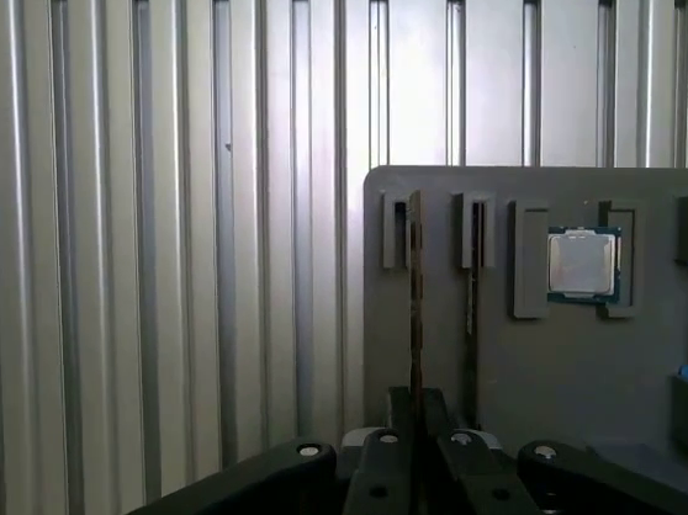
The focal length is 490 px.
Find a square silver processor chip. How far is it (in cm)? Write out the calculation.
Pixel: (582, 253)
Edge pixels: (583, 228), (583, 297)
Span in pixels = 297 - 228 = 69 px
Physical span: about 3.4 cm
Depth = focal length * physical span / span in pixels = 490 * 3.4 / 69 = 24.1 cm
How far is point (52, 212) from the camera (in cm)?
24.0
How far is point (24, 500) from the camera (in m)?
0.246
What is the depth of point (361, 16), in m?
0.243
